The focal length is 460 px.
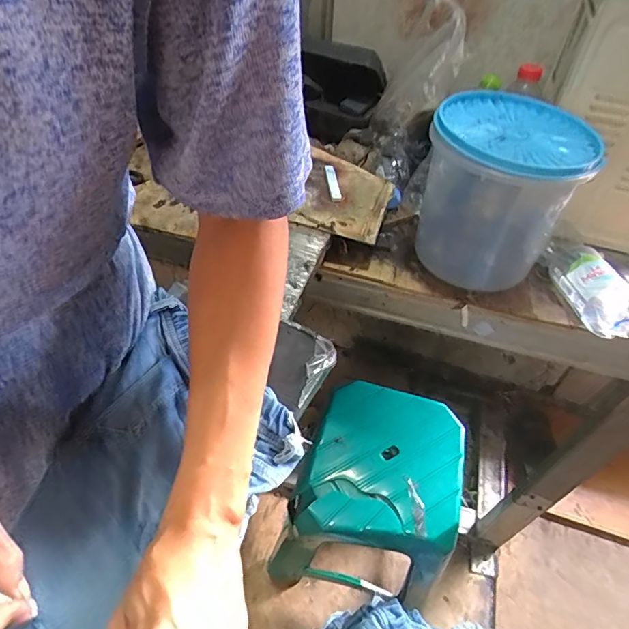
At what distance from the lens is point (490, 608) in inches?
44.04

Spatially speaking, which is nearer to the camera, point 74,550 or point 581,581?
point 74,550

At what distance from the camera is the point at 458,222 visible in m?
0.641

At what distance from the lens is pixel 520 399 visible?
4.405 ft

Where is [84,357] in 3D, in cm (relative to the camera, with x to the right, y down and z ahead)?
(-19.6, 3.6, 39.1)

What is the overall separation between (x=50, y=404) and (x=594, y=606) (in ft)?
4.389

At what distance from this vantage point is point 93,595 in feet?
1.096

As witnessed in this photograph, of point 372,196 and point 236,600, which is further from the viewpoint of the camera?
point 372,196

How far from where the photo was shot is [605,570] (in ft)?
3.869

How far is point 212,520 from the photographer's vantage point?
0.335 meters

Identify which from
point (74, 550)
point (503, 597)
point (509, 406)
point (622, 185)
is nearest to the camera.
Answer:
point (74, 550)

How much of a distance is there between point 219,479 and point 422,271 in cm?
42.4

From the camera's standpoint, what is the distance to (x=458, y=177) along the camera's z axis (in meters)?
0.544

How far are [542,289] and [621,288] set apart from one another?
0.098m

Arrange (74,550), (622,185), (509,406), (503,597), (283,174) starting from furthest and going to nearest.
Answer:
1. (509,406)
2. (503,597)
3. (622,185)
4. (74,550)
5. (283,174)

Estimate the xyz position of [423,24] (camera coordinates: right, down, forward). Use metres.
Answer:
(0.184, -0.492, 0.776)

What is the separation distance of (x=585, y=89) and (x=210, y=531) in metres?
0.615

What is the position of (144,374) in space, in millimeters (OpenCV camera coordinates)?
(-158, 56, 427)

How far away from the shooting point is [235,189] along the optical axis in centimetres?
30.9

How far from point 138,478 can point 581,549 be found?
127.3 cm

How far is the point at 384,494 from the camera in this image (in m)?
0.823

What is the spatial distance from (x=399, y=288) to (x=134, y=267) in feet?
1.171

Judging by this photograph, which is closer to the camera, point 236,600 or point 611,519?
point 236,600
